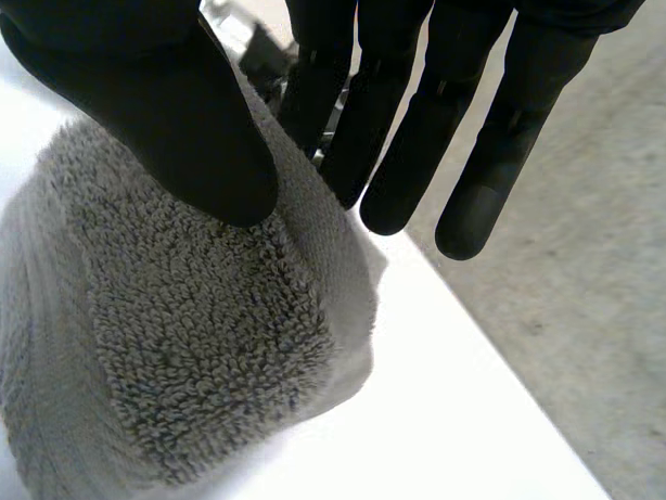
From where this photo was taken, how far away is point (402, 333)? 48.5 cm
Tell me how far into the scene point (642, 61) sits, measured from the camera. 62.0 cm
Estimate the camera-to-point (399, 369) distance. 42.4 cm
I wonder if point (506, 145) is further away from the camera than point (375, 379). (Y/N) N
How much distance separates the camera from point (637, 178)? 61.9 cm
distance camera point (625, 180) 62.7 cm
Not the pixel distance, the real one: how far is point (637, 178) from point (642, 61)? 17.3 cm
